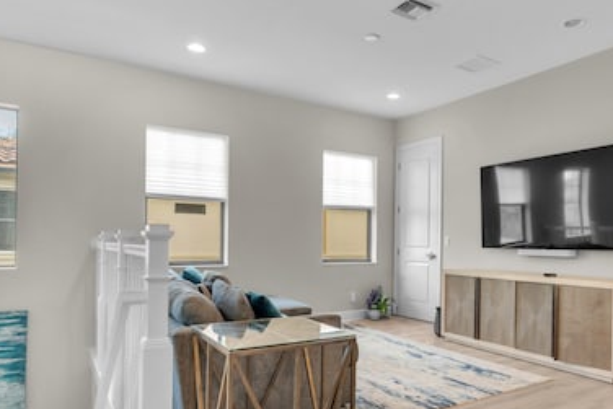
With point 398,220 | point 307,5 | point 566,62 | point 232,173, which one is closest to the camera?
point 307,5

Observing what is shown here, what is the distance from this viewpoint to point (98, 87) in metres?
4.96

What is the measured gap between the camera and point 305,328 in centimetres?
221

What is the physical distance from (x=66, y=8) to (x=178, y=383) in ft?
9.94

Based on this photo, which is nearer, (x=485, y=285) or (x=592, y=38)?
(x=592, y=38)

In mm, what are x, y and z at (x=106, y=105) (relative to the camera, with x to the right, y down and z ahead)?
(-1918, -956, 4982)

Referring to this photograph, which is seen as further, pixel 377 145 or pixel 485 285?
pixel 377 145

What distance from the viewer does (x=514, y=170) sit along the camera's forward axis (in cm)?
460

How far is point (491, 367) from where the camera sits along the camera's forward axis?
11.9 feet

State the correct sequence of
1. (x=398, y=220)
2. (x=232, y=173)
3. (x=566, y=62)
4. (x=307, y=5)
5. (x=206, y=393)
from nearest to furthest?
(x=206, y=393)
(x=307, y=5)
(x=566, y=62)
(x=232, y=173)
(x=398, y=220)

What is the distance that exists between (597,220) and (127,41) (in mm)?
4451

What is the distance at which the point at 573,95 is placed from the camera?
414cm

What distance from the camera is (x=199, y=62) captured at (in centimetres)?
488

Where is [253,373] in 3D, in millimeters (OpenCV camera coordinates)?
(-271, 926, 2502)

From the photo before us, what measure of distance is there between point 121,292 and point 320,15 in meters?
2.47

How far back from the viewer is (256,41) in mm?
4266

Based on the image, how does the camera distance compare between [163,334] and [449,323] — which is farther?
[449,323]

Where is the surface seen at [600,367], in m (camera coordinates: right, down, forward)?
(2.28, 1.26, 3.20)

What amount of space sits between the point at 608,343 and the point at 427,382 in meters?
1.43

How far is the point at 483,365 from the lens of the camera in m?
3.68

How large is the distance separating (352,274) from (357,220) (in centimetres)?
76

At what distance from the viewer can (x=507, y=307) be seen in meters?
4.03

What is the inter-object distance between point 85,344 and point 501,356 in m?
3.97
